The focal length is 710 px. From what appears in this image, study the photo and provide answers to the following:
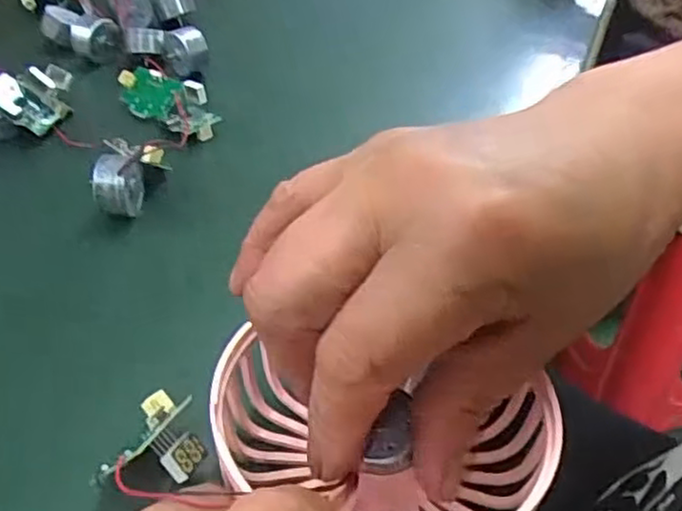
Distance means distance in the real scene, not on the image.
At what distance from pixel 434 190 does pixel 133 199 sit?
0.513 feet

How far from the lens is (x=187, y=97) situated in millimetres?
341

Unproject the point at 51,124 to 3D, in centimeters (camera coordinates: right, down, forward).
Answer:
(-13.2, -6.0, 32.4)

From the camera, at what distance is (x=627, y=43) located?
798mm

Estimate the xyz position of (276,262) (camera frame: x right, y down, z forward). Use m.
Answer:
(-0.015, 0.002, 0.169)

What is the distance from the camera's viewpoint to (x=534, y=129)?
0.20m

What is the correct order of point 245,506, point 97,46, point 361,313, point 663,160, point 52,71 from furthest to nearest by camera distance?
1. point 97,46
2. point 52,71
3. point 663,160
4. point 361,313
5. point 245,506

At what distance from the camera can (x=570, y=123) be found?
206mm

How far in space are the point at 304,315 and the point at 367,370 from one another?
2.1 centimetres

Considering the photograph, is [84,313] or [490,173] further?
[84,313]

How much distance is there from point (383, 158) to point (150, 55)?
23.6 centimetres

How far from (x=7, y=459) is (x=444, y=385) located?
179mm

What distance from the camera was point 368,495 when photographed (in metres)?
0.20

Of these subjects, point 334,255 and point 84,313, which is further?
point 84,313

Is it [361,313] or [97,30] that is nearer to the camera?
[361,313]

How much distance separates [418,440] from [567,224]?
6.6 centimetres

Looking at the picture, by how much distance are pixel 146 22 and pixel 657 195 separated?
324 mm

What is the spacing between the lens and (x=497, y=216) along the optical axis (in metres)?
0.16

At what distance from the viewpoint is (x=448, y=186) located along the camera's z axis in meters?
0.16

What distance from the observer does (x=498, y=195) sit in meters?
0.16

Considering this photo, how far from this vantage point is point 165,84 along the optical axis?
0.34 meters

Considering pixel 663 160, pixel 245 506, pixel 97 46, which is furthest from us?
pixel 97 46

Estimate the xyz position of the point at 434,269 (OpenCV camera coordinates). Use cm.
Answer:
(2.1, 0.3, 15.6)
